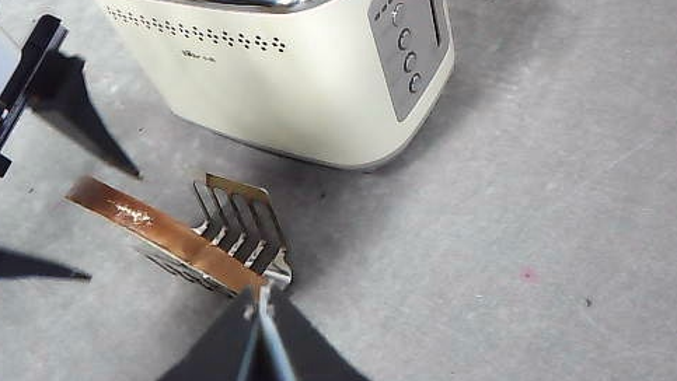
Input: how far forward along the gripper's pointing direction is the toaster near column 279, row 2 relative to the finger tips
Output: Approx. 26.6 centimeters
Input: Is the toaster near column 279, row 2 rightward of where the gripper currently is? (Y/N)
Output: Y
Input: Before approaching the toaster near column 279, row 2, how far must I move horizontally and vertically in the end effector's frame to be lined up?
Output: Right 1.0 centimeters, then up 3.8 centimeters
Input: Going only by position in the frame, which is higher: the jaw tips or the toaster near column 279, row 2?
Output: The toaster near column 279, row 2
